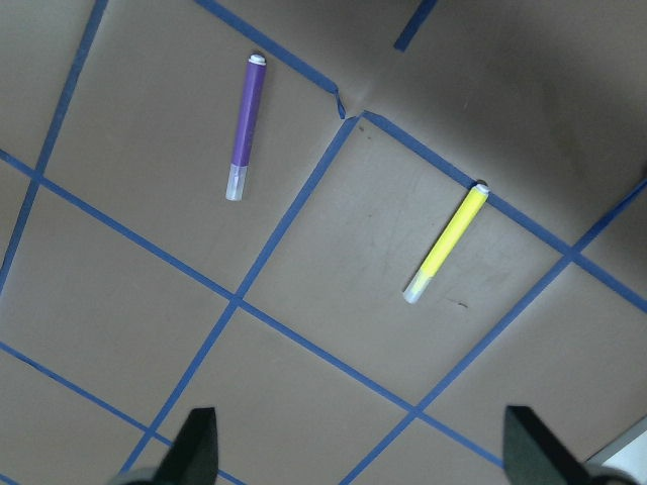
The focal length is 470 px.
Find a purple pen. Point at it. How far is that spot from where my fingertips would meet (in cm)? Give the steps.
Where the fingertips would meet: pixel (362, 412), depth ≈ 16.0 cm
Purple pen: pixel (255, 75), depth ≈ 40.4 cm
Forward = object depth - fingertip depth = 40.4 - 16.0 = 24.4 cm
Right of the fingertips ≈ -7.4 cm
Down from the fingertips ≈ -20.3 cm
Total distance = sqrt(forward^2 + right^2 + down^2) = sqrt(24.4^2 + (-7.4)^2 + (-20.3)^2) = 32.6 cm
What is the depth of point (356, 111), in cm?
41.2
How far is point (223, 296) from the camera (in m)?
0.503
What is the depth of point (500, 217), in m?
0.431
